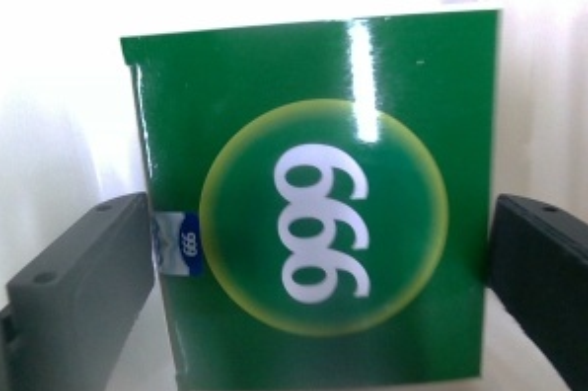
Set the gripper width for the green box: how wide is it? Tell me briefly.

63 mm, roughly.

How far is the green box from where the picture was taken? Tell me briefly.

It's 76 mm away.

